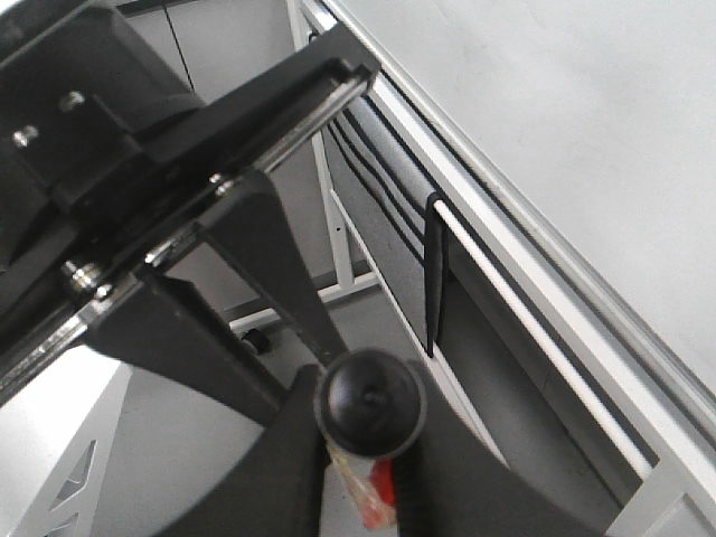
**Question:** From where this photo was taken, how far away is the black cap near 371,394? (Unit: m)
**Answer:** 0.079 m

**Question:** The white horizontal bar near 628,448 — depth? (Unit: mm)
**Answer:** 353 mm

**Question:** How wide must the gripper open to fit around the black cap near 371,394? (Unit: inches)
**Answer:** 0.7 in

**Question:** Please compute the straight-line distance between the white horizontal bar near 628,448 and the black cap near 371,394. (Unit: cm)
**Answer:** 33.7 cm

